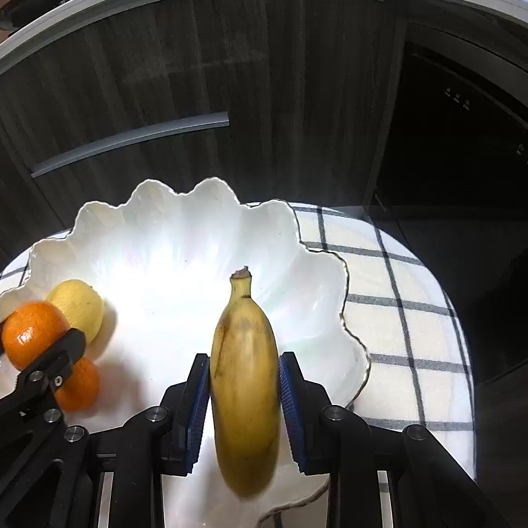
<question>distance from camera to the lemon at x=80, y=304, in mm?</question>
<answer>187</answer>
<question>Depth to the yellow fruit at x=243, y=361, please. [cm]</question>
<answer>10.1</answer>
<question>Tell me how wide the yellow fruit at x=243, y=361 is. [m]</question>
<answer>0.026</answer>
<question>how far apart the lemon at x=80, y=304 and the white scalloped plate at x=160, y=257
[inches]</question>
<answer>3.4</answer>
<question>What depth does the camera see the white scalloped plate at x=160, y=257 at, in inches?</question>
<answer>9.7</answer>
